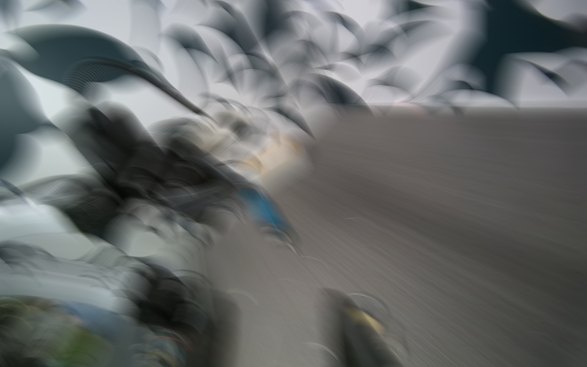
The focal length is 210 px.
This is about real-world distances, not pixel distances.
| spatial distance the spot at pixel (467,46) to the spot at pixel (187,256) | 88 cm |
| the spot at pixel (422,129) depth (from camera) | 48 cm |
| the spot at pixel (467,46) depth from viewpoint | 42 cm |
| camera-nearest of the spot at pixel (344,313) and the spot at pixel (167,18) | the spot at pixel (344,313) |
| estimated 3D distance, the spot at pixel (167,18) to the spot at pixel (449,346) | 85 cm |
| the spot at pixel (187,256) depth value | 67 cm |
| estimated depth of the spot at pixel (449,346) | 24 cm |
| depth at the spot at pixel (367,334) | 7 cm |
